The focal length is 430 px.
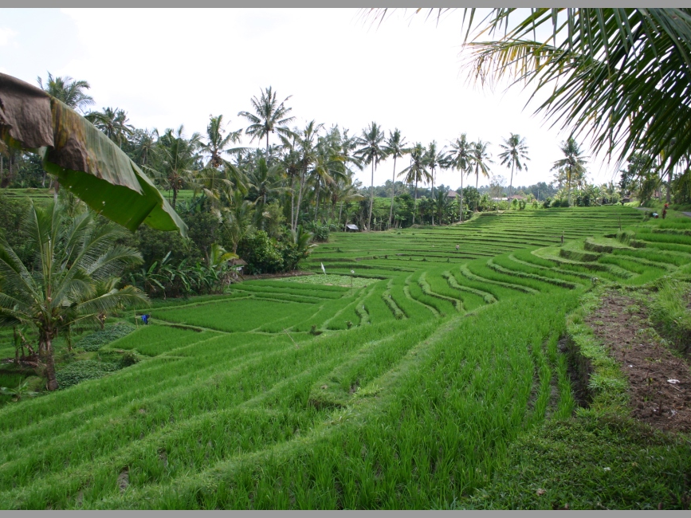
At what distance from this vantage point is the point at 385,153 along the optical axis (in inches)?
1476

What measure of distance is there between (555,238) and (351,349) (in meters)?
25.8

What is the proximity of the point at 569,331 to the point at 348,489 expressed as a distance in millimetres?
3474

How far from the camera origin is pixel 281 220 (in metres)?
25.6

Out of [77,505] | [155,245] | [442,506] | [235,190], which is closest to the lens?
[442,506]

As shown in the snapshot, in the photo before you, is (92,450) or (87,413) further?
(87,413)

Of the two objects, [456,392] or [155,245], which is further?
[155,245]

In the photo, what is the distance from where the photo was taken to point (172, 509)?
7.44ft

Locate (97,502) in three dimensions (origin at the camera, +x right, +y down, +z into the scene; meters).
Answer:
(-1.39, 1.37, 2.45)

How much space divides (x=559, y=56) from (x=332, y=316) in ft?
35.9

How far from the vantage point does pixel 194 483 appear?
2.49 m

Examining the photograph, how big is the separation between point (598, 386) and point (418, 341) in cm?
285

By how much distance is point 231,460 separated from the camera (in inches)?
110

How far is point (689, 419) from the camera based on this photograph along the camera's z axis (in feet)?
8.35

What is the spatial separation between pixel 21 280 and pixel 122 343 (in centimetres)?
332

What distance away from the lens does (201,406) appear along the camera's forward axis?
459 cm

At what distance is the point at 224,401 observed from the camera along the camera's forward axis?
15.0 feet

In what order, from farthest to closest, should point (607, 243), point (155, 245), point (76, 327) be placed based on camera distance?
point (155, 245)
point (607, 243)
point (76, 327)

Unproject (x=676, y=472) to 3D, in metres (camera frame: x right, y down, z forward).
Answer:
(1.56, 1.01, 1.96)

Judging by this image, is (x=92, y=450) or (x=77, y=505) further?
(x=92, y=450)

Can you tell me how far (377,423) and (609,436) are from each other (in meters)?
1.44

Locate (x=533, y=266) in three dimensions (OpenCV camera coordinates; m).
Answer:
(5.95, 0.24, 13.27)

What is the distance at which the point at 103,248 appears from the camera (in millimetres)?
9702
